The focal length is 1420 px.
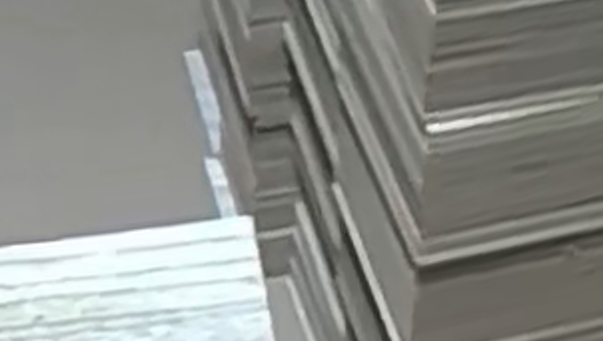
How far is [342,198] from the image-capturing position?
617 millimetres

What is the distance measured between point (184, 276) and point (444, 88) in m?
0.181

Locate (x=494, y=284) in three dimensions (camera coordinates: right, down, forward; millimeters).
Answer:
(70, 41, 519)

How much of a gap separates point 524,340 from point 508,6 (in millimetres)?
170

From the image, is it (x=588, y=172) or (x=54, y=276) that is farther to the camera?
(x=54, y=276)

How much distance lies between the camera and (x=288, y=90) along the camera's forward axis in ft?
2.310

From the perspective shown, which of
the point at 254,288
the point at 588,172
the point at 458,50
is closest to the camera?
the point at 458,50

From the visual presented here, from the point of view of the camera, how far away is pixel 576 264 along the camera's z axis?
0.526 metres

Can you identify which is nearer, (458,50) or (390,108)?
(458,50)

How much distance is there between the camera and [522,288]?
1.724ft

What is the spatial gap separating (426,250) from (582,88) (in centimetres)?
7.9

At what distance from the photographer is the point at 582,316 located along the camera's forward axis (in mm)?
552

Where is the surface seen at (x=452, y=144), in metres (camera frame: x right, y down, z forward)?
(0.049, -0.008, 0.465)

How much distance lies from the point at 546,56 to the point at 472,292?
0.106 m

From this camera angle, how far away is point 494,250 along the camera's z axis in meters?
0.507

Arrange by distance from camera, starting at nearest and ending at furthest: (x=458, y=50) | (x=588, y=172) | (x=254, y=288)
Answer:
1. (x=458, y=50)
2. (x=588, y=172)
3. (x=254, y=288)

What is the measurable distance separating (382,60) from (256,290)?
0.133 metres

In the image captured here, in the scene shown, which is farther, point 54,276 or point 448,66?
point 54,276

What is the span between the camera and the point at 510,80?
0.453 metres

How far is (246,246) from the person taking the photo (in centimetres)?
59.8

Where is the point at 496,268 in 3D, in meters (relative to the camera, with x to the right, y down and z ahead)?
(0.070, 0.035, 0.514)

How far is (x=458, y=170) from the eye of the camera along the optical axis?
0.474 meters

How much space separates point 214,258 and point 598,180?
0.173 m
